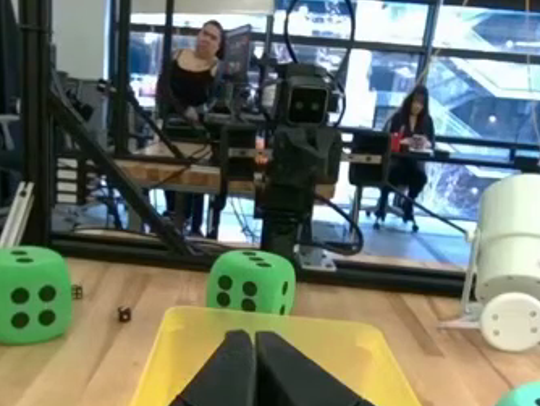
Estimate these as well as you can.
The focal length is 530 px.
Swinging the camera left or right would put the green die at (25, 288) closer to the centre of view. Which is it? left
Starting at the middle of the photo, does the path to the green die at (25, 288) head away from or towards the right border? away from
